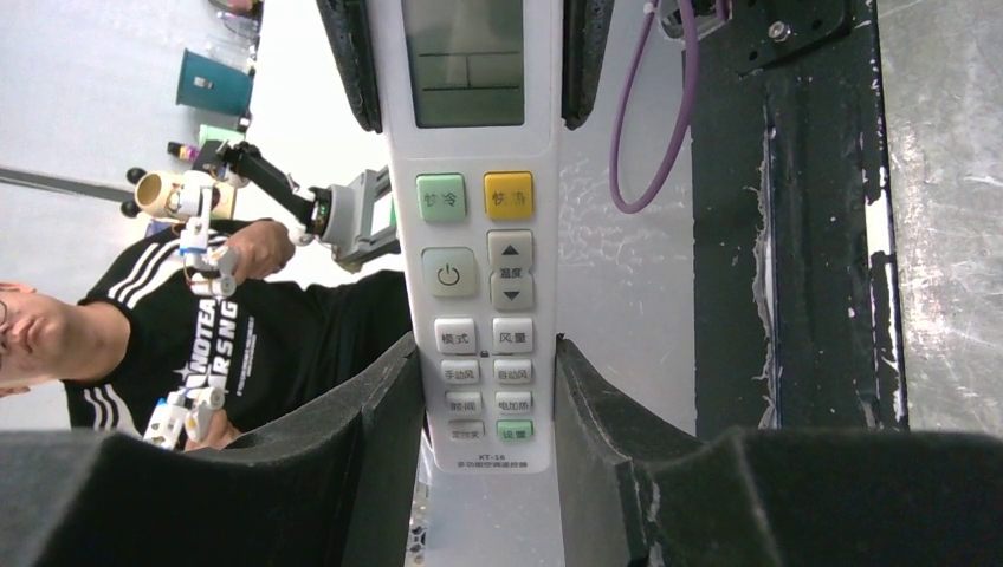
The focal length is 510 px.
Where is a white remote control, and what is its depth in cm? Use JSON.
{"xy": [468, 52], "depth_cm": 9.4}
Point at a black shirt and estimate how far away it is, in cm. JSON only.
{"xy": [280, 341], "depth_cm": 101.4}
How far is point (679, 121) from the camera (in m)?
0.38
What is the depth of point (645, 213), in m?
0.40
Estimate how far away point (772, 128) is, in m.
0.33
